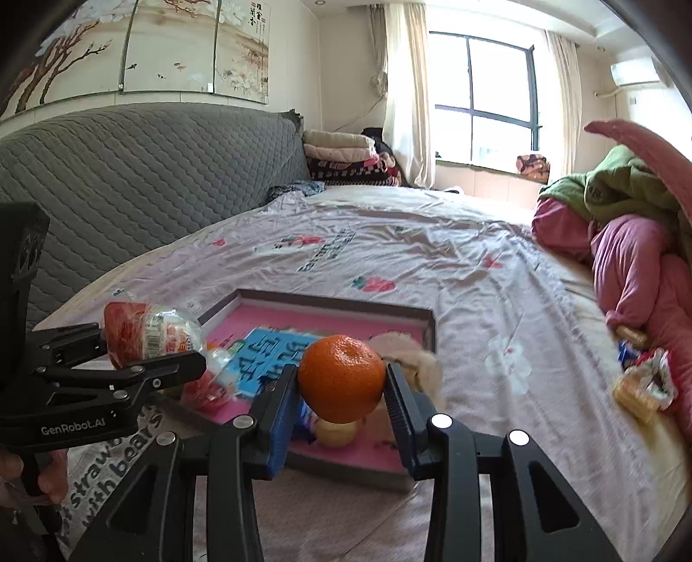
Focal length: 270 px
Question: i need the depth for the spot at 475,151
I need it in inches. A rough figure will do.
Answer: 104 inches

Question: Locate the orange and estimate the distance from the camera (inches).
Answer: 342,378, 4 inches

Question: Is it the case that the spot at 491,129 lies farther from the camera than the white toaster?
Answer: white toaster not visible

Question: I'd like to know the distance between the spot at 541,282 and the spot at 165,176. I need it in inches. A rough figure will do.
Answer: 45 inches

